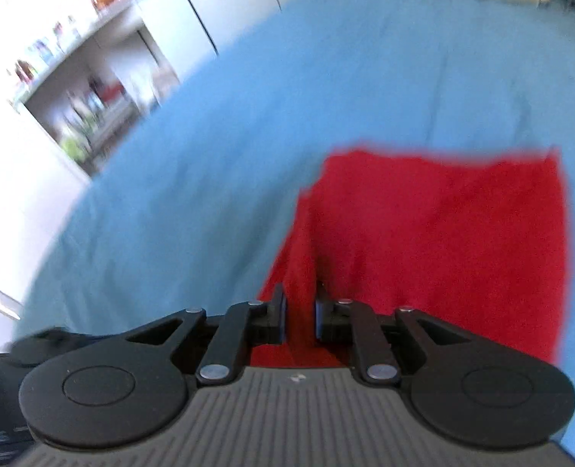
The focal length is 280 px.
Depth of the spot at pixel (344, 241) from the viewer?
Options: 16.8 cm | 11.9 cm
16.8 cm
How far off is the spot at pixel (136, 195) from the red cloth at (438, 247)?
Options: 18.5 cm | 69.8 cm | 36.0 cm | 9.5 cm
36.0 cm
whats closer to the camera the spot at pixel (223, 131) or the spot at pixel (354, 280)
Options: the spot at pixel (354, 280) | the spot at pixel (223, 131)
the spot at pixel (354, 280)
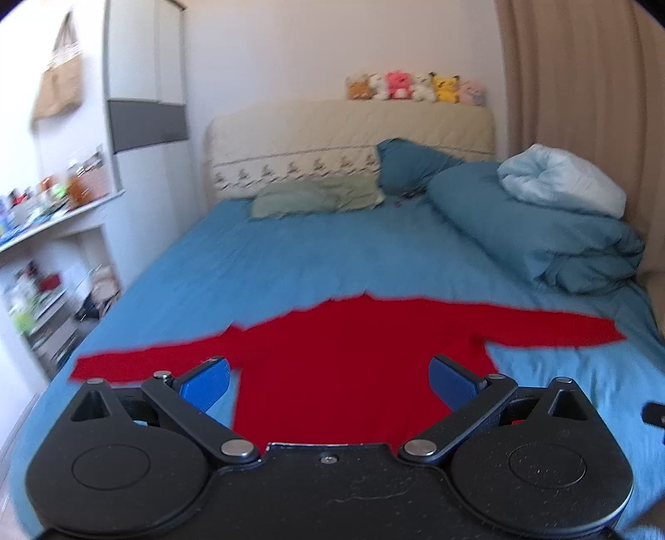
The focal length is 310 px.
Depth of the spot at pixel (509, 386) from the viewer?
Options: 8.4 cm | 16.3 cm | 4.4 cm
8.4 cm
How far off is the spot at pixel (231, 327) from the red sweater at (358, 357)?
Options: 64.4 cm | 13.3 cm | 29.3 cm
29.3 cm
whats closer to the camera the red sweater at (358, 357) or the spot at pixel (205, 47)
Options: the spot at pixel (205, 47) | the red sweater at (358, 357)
the red sweater at (358, 357)
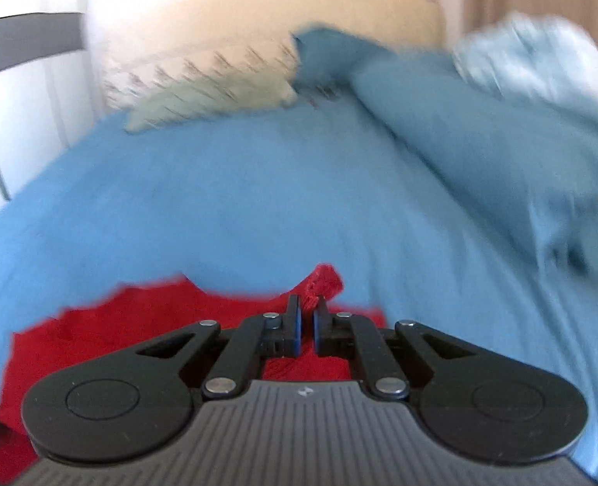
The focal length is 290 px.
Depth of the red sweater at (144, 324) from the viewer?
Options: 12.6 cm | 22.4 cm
22.4 cm
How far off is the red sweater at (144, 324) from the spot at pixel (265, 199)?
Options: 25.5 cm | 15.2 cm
25.5 cm
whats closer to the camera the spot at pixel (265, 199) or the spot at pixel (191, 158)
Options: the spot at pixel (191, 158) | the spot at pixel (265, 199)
the spot at pixel (265, 199)
